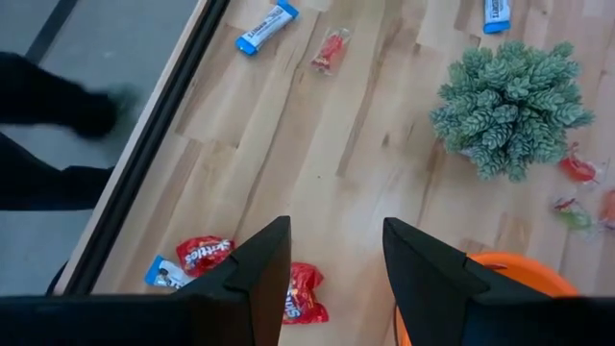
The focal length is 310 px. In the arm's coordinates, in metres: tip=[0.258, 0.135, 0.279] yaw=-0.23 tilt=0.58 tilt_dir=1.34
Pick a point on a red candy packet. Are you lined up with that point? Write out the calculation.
Red candy packet: pixel (304, 310)
Spot straight below the gripper: (319, 243)
Gap right in the picture ≈ -0.019 m
Gap up in the picture ≈ -0.075 m
Picture right, in the arm's axes = (cos(yaw), sin(yaw)) = (cos(-0.23), sin(-0.23)) = (0.974, -0.228)
Picture up, in the arm's axes = (-sin(yaw), cos(yaw)) = (0.228, 0.974)
Move = gap right · picture right + gap up · picture up = -0.019 · (0.974, -0.228) + (-0.075) · (0.228, 0.974) = (-0.036, -0.069) m
Goal = tip + move = (0.258, 0.135) + (-0.036, -0.069) = (0.222, 0.066) m
Length of the move = √((-0.036)² + (-0.069)²) = 0.078 m
Lined up (within 0.02 m)? 0.078 ≥ 0.02, so no
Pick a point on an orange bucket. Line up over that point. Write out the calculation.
Orange bucket: pixel (524, 269)
Spot straight below the gripper: (319, 243)
Gap right in the picture ≈ 0.171 m
Gap up in the picture ≈ -0.025 m
Picture right, in the arm's axes = (cos(yaw), sin(yaw)) = (cos(-0.23), sin(-0.23)) = (0.974, -0.228)
Picture up, in the arm's axes = (-sin(yaw), cos(yaw)) = (0.228, 0.974)
Move = gap right · picture right + gap up · picture up = 0.171 · (0.974, -0.228) + (-0.025) · (0.228, 0.974) = (0.161, -0.063) m
Goal = tip + move = (0.258, 0.135) + (0.161, -0.063) = (0.419, 0.072) m
Length of the move = √(0.161² + (-0.063)²) = 0.173 m
Lined up before moving (within 0.02 m)? 0.173 ≥ 0.02, so no
